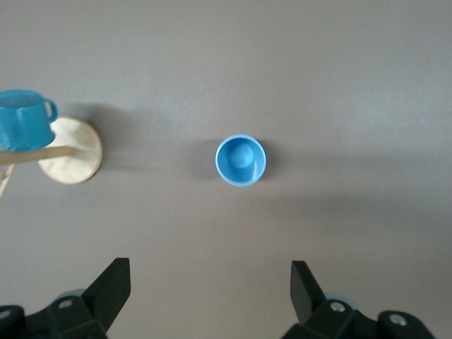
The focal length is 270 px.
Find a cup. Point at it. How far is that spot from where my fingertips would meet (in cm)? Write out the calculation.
Where the fingertips would meet: at (211, 276), depth ≈ 16.4 cm
Cup: at (25, 118), depth ≈ 38.9 cm
Forward = object depth - fingertip depth = 38.9 - 16.4 = 22.5 cm
Right of the fingertips ≈ -28.0 cm
Down from the fingertips ≈ -14.0 cm
Distance = √(forward² + right² + down²) = √(22.5² + (-28.0)² + (-14.0)²) = 38.6 cm
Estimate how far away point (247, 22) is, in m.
0.493
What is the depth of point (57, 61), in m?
0.518
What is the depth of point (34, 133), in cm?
40.4
